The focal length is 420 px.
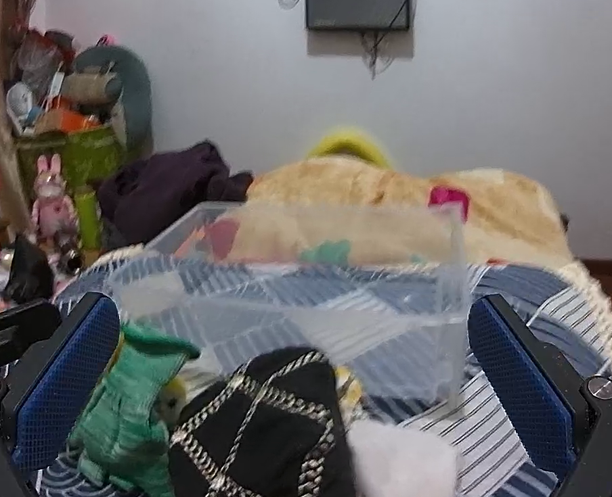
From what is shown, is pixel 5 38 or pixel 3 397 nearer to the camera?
pixel 3 397

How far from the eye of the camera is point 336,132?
161.1 centimetres

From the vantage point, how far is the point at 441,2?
128.4 cm

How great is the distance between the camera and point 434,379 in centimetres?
24.2

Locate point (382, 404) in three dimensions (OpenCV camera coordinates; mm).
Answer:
(49, 102, 256)

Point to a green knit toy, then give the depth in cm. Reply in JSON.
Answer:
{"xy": [126, 412], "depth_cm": 19.8}

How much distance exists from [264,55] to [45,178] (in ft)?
3.221

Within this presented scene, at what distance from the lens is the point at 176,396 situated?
0.796 ft

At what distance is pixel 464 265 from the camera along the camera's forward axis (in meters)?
0.261

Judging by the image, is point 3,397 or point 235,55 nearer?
point 3,397

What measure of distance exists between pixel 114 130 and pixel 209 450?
1744 millimetres

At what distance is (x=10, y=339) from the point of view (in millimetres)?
116

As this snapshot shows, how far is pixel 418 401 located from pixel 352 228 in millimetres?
178

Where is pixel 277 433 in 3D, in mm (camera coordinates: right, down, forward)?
(-11, 81, 168)

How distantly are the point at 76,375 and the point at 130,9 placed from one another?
2.012 meters

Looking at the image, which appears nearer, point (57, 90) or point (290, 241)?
point (290, 241)

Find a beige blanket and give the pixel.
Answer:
[398, 202]

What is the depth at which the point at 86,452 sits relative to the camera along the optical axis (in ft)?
0.660

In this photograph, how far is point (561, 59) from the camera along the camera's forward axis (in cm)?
124.7
